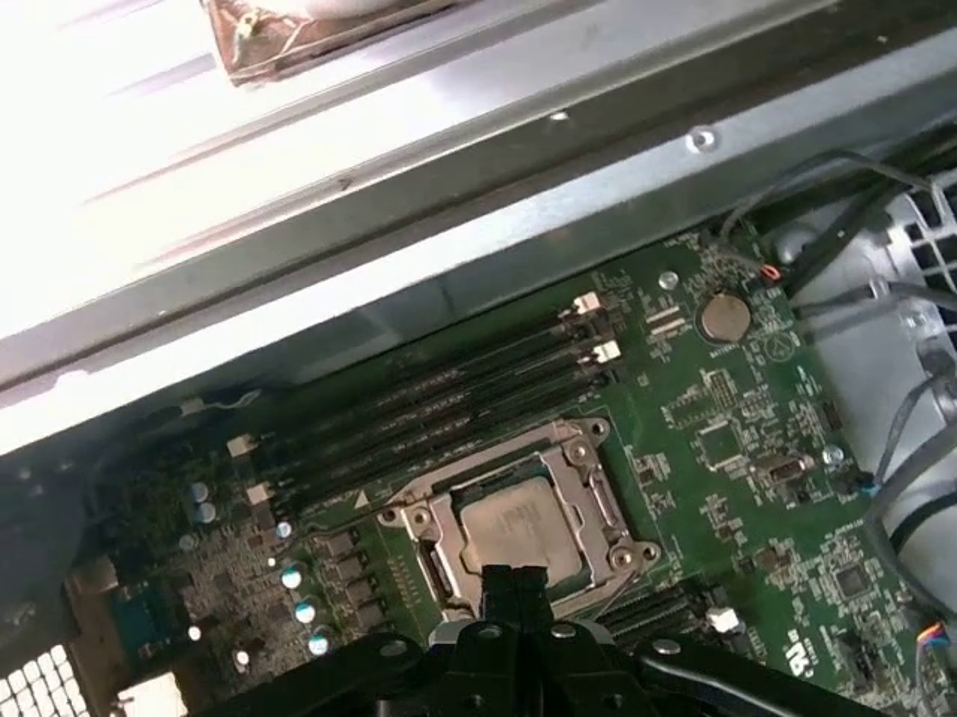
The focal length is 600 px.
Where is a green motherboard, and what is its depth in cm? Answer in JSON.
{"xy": [643, 407], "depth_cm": 24.9}
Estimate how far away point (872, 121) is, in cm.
19.3
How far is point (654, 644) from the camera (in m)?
0.109
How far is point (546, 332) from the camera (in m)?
0.248
